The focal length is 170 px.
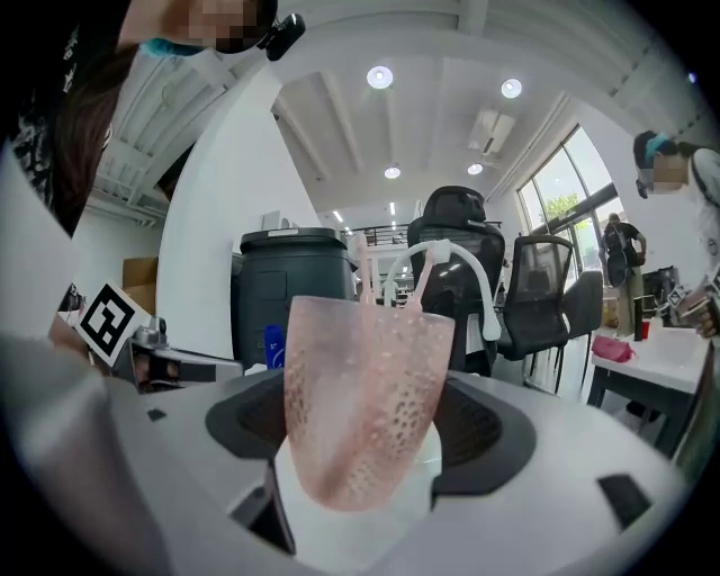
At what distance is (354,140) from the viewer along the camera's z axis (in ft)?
12.004

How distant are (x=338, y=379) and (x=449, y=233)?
0.672 metres

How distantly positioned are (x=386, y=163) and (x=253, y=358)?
5.647 metres

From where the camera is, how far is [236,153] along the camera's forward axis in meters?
1.365

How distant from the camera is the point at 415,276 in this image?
2.008 ft

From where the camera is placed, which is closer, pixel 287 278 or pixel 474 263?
pixel 474 263

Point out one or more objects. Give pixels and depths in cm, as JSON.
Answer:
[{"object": "cup", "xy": [366, 388], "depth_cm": 5.8}]

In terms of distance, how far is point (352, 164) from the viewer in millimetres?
4469

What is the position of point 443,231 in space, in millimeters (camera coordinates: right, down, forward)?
(303, -211, 585)

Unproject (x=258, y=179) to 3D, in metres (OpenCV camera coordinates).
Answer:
(-1.333, -1.382, 1.758)

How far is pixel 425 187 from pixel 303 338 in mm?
6390

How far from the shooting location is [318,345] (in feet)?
0.202

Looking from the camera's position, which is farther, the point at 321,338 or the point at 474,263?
the point at 474,263

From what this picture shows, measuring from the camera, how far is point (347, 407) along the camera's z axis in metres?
0.059

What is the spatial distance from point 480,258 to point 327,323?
769 mm

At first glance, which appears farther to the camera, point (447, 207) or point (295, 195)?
point (295, 195)

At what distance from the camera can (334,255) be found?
2.412 ft

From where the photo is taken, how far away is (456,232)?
0.591m
